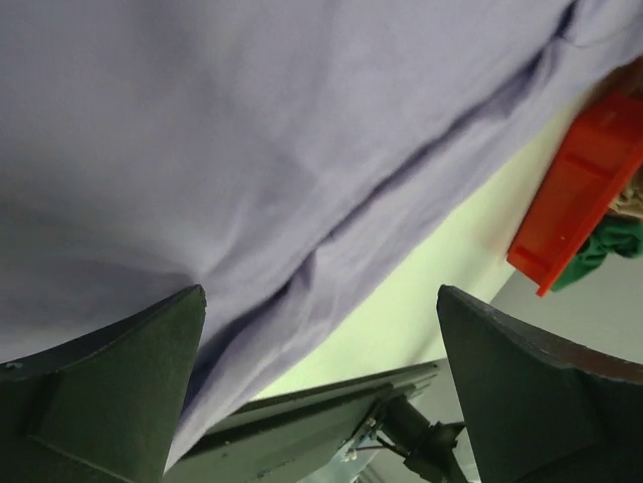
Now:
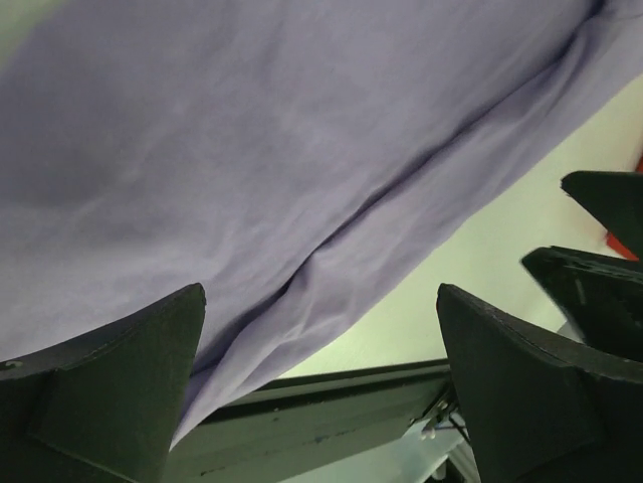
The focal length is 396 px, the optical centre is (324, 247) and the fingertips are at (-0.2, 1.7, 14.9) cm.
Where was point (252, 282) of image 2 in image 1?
[254, 279]
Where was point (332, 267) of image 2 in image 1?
[326, 265]
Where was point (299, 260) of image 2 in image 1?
[303, 254]
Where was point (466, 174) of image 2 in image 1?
[451, 172]
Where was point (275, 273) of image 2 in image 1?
[280, 268]
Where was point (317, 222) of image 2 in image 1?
[328, 209]
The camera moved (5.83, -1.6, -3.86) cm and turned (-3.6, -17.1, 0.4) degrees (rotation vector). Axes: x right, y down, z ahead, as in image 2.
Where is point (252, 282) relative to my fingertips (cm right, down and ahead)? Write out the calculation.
In image 1: (254, 279)
Lens distortion: small
Corrected for the turn = (254, 279) rotated by (3.6, 17.1, -0.4) degrees = (373, 254)
Disparity in x = 373 - 252 = 121 px
Pixels from centre = 373 - 324 = 49 px
Depth = (focal length * move right - pixels from centre * move ahead) / disparity = (396 * 5.83 - 49 * (-3.86)) / 121 = (2308.68 - (-189.14)) / 121 = 2497.82 / 121 = 20.6 cm
Right of the camera = (x - centre x) * depth / focal length = (252 - 324) * 20.6 / 396 = -3.7 cm
Down from the camera = (y - centre y) * depth / focal length = (282 - 247) * 20.6 / 396 = 1.8 cm
Offset = (right, down, depth) - fingertips = (-3.7, 1.8, 20.6) - (-0.2, 1.7, 14.9) = (-3.5, 0.1, 5.7) cm
Between the fingers? no
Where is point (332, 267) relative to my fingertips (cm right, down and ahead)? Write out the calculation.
In image 1: (326, 265)
Lens distortion: small
Corrected for the turn = (326, 265) rotated by (3.6, 17.1, -0.4) degrees = (448, 240)
Disparity in x = 448 - 332 = 116 px
Pixels from centre = 448 - 324 = 124 px
Depth = (focal length * move right - pixels from centre * move ahead) / disparity = (396 * 5.83 - 124 * (-3.86)) / 116 = (2308.68 - (-478.64)) / 116 = 2787.32 / 116 = 24.0 cm
Right of the camera = (x - centre x) * depth / focal length = (332 - 324) * 24.0 / 396 = 0.5 cm
Down from the camera = (y - centre y) * depth / focal length = (267 - 247) * 24.0 / 396 = 1.2 cm
Offset = (right, down, depth) - fingertips = (0.5, 1.2, 24.0) - (-0.2, 1.7, 14.9) = (0.7, -0.5, 9.1) cm
Between the fingers? no
